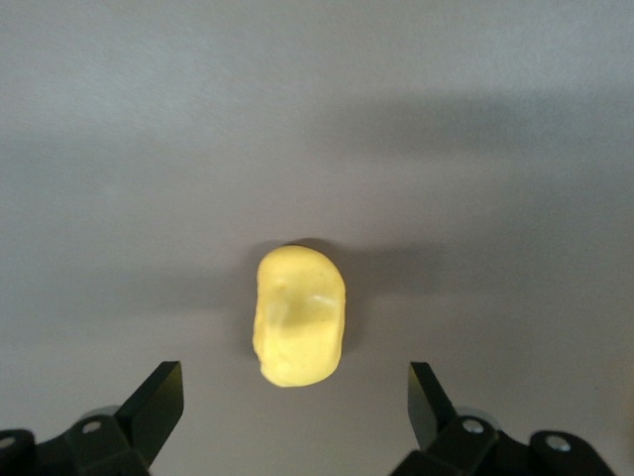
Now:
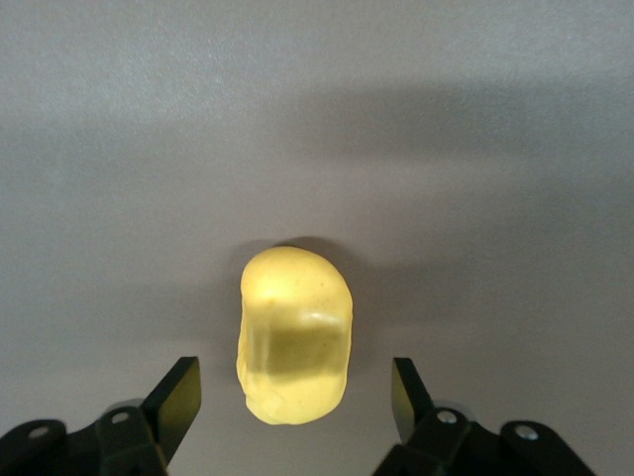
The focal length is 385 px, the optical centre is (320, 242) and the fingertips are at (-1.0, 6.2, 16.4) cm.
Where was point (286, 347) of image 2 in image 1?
[293, 323]
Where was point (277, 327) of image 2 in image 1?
[286, 308]
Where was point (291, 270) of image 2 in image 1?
[297, 264]
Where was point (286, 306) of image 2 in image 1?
[293, 291]
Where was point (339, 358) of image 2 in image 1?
[335, 331]
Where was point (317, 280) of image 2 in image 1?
[317, 271]
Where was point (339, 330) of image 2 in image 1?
[334, 309]
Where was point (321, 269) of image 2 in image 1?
[320, 263]
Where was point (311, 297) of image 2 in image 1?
[313, 284]
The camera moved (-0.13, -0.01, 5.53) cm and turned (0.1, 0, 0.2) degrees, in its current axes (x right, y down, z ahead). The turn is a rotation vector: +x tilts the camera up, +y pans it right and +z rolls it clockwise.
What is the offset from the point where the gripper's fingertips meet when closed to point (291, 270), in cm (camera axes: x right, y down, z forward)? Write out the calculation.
Match in image 1: (297, 264)
Lens distortion: small
With the camera's turn undone = (297, 264) rotated by (-0.1, 0, -0.2) degrees = (297, 265)
Disparity in x = 297 - 291 = 6 px, too small to triangulate
Estimated depth ≈ 17.3 cm
Right of the camera = (x - centre x) · depth / focal length = (291 - 320) · 17.3 / 385 = -1.3 cm
Down from the camera = (y - centre y) · depth / focal length = (270 - 242) · 17.3 / 385 = 1.3 cm
From the fingertips = (right, down, depth) - fingertips = (-1.3, 1.3, 17.3) - (-1.0, 6.2, 16.4) = (-0.3, -4.9, 0.9) cm
If I closed now, would that point be between the fingertips? no
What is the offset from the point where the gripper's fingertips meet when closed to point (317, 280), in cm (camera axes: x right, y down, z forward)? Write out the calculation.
Match in image 1: (317, 271)
Lens distortion: small
With the camera's turn undone = (317, 271) rotated by (-0.1, 0, -0.2) degrees = (317, 272)
Disparity in y = 272 - 280 = -8 px, too small to triangulate
Estimated depth ≈ 17.3 cm
Right of the camera = (x - centre x) · depth / focal length = (317 - 320) · 17.3 / 385 = -0.1 cm
Down from the camera = (y - centre y) · depth / focal length = (280 - 242) · 17.3 / 385 = 1.7 cm
From the fingertips = (right, down, depth) - fingertips = (-0.1, 1.7, 17.3) - (-1.0, 6.2, 16.4) = (0.9, -4.5, 0.9) cm
If I closed now, would that point be between the fingertips? no
